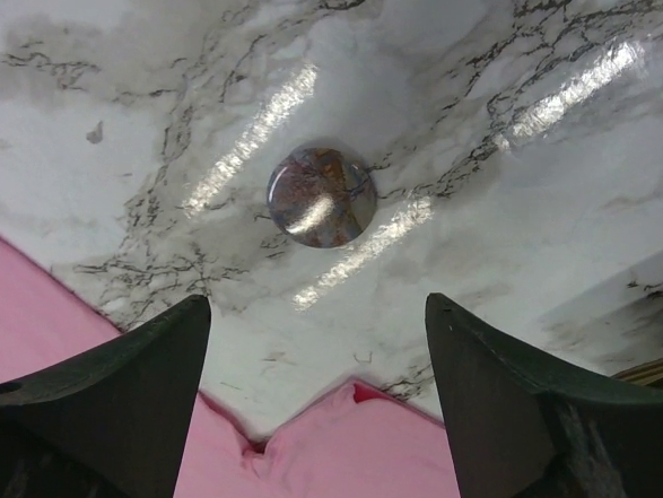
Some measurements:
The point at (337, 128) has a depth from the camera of 16.6 centimetres.
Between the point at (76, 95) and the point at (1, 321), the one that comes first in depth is the point at (76, 95).
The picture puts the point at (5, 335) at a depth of 27.6 centimetres.
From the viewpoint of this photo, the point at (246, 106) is 16.9 centimetres away.
